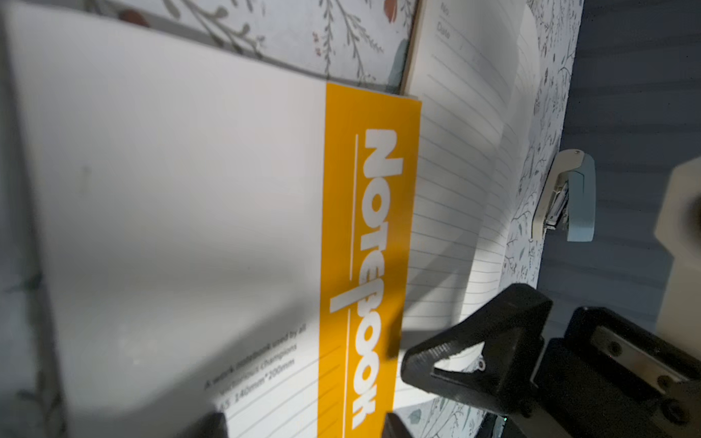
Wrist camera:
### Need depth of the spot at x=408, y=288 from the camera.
18.2 cm.

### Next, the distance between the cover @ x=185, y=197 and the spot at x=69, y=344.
3.6 cm.

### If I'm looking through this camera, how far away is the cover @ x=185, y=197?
7.5 cm.

